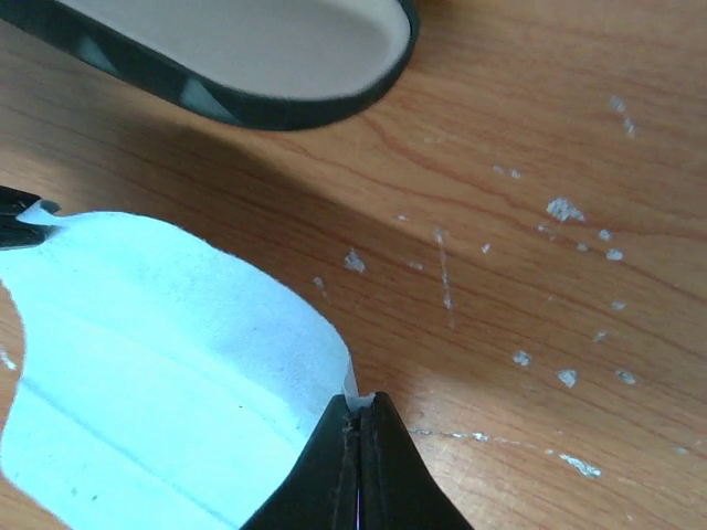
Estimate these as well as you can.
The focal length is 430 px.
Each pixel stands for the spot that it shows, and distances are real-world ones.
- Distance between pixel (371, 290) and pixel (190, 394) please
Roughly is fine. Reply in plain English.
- Taking depth into account, pixel (371, 290) and pixel (190, 394) are 6 centimetres apart.
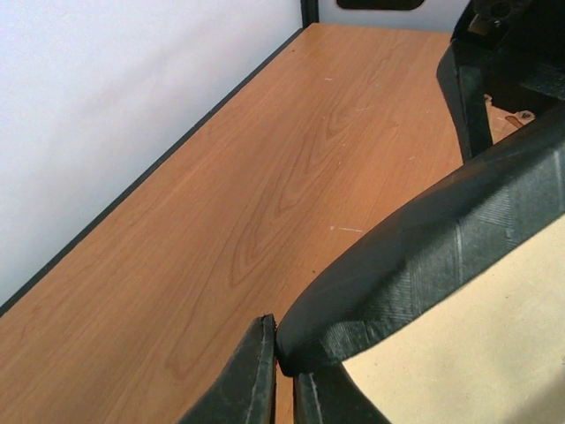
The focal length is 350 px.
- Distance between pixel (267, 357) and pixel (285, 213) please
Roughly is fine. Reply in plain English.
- Taking depth into account, pixel (267, 357) and pixel (285, 213) are 31 centimetres apart.
